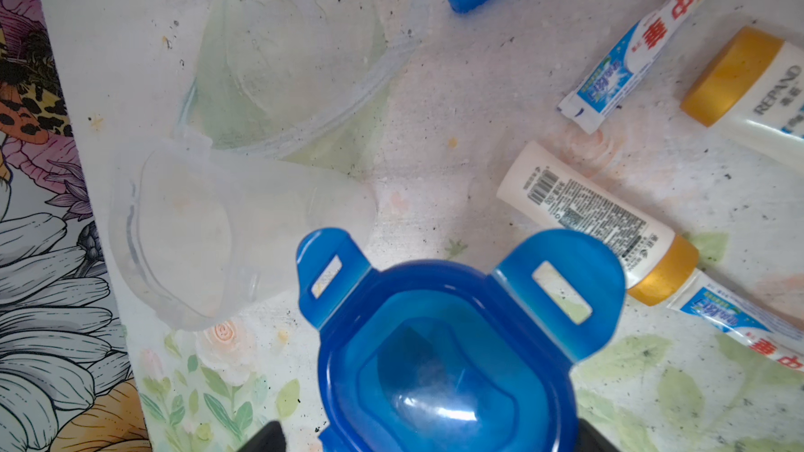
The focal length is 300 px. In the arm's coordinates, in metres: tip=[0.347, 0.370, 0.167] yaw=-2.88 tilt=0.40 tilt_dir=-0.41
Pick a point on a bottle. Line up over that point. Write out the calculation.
Bottle: pixel (764, 94)
Where the gripper would land: (431, 421)
Offset right in the image ≈ 0.134 m
Offset up in the image ≈ 0.113 m
Image right, in the arm's axes = (cos(yaw), sin(yaw)) = (cos(-2.88), sin(-2.88)) = (-0.966, -0.259)
Image up, in the arm's axes = (-sin(yaw), cos(yaw)) = (0.259, -0.966)
Move = offset right × image right + offset up × image up = 0.134 × (-0.966, -0.259) + 0.113 × (0.259, -0.966) = (-0.100, -0.144) m
Goal = tip + move = (0.347, 0.370) + (-0.100, -0.144) = (0.247, 0.226) m
Length of the move = √((-0.100)² + (-0.144)²) = 0.175 m
Lined up before the move (within 0.02 m)? 0.175 ≥ 0.02, so no
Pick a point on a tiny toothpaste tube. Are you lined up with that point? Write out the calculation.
Tiny toothpaste tube: pixel (620, 71)
Where the gripper would land: (431, 421)
Offset right in the image ≈ 0.072 m
Offset up in the image ≈ 0.133 m
Image right, in the arm's axes = (cos(yaw), sin(yaw)) = (cos(-2.88), sin(-2.88)) = (-0.966, -0.259)
Image up, in the arm's axes = (-sin(yaw), cos(yaw)) = (0.259, -0.966)
Move = offset right × image right + offset up × image up = 0.072 × (-0.966, -0.259) + 0.133 × (0.259, -0.966) = (-0.035, -0.147) m
Goal = tip + move = (0.347, 0.370) + (-0.035, -0.147) = (0.312, 0.223) m
Length of the move = √((-0.035)² + (-0.147)²) = 0.151 m
Lined up (within 0.02 m)? 0.151 ≥ 0.02, so no
